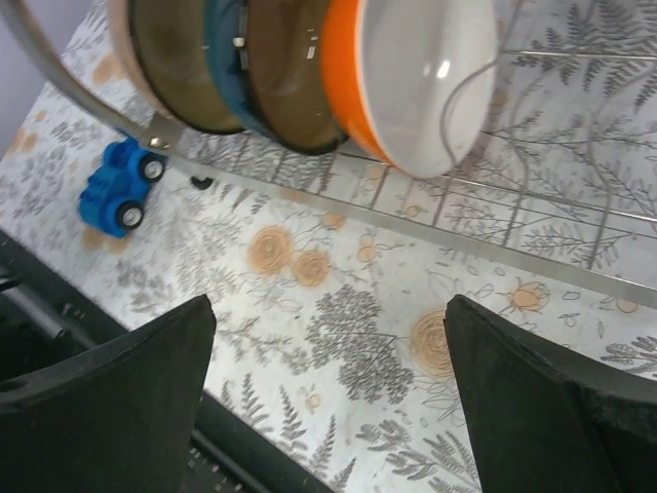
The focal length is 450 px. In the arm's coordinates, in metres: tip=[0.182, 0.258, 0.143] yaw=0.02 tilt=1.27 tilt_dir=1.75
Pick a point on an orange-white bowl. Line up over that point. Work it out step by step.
Orange-white bowl: at (403, 46)
Where the gripper would land: (433, 353)
Gap right in the picture: about 0.021 m (as if seen from straight overhead; perspective puts the point's pixel left of the landing spot)
Gap up in the picture: about 0.146 m
Picture right, in the arm's axes = (cos(yaw), sin(yaw)) = (cos(0.02), sin(0.02)) = (1.000, 0.020)
Picture up, in the arm's axes = (-sin(yaw), cos(yaw)) = (-0.020, 1.000)
Move = gap right * picture right + gap up * picture up = 0.021 * (1.000, 0.020) + 0.146 * (-0.020, 1.000) = (0.018, 0.146) m
Target = tip + move = (0.182, 0.258) + (0.018, 0.146) = (0.200, 0.404) m
Distance to move = sqrt(0.018^2 + 0.146^2) = 0.147 m
Lined up to begin with (within 0.02 m)? 0.147 >= 0.02, so no
